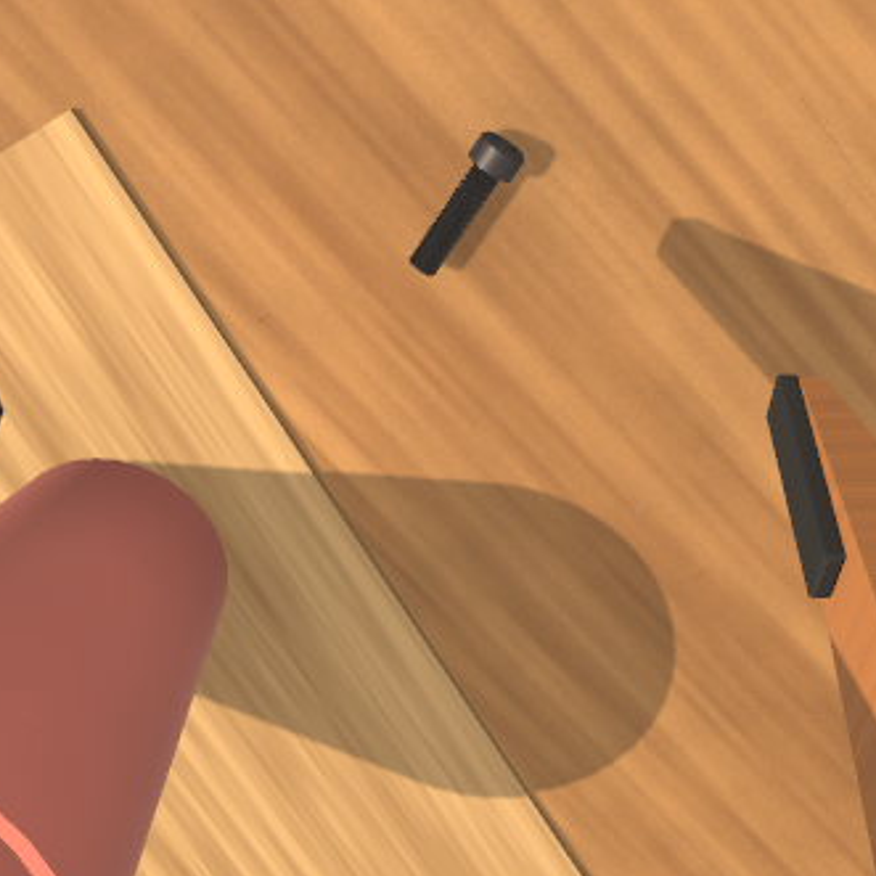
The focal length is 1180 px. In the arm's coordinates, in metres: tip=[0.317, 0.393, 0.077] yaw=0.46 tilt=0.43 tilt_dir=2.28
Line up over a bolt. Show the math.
Bolt: pixel (467, 199)
Where the gripper would land: (469, 197)
Offset right in the image ≈ 0.000 m
Offset up in the image ≈ -0.001 m
Image right, in the arm's axes = (cos(yaw), sin(yaw)) = (cos(0.46), sin(0.46)) = (0.896, 0.444)
Image up, in the arm's axes = (-sin(yaw), cos(yaw)) = (-0.444, 0.896)
Move = offset right · image right + offset up · image up = 0.000 · (0.896, 0.444) + (-0.001) · (-0.444, 0.896) = (0.000, -0.001) m
New position = tip + move = (0.317, 0.393) + (0.000, -0.001) = (0.317, 0.392) m
Length of the move = √(0.000² + (-0.001)²) = 0.001 m
Lined up before the move (within 0.02 m)? 0.001 < 0.02, so yes
